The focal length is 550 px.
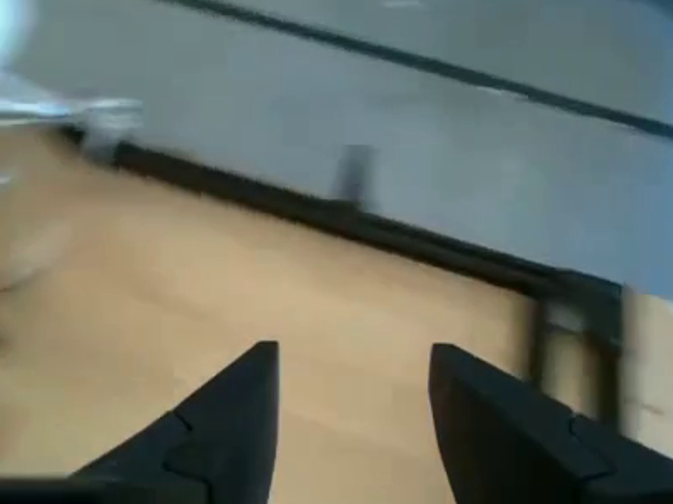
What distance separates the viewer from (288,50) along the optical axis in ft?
5.85

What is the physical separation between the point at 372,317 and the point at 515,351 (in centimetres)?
11.1

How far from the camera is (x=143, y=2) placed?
1.81 m

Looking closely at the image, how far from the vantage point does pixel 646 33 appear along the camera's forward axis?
6.906ft

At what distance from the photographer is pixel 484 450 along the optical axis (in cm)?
8.1

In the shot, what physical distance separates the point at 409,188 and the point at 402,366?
47.50 inches

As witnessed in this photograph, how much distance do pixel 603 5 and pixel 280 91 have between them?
133.9 centimetres

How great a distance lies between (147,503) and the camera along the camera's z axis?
0.132 feet

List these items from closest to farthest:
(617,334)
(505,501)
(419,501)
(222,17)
(505,501) < (419,501) < (617,334) < (222,17)

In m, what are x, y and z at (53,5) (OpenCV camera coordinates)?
(-0.908, -0.790, 1.748)

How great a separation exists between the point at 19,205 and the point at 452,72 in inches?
66.05

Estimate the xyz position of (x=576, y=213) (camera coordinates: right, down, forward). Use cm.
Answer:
(68.4, -10.8, 161.8)

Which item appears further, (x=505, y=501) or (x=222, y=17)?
(x=222, y=17)

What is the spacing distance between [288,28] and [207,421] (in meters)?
1.94

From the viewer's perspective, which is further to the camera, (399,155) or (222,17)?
(222,17)

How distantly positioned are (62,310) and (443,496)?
11.47 inches

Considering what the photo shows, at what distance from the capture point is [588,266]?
1.53 meters

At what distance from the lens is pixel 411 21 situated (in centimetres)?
194.3

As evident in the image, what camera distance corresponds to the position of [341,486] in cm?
35.3

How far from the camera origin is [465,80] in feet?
6.02

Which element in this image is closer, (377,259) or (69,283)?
(69,283)

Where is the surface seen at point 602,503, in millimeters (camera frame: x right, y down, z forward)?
(27, 26, 56)

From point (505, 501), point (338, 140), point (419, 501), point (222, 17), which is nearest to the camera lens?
point (505, 501)
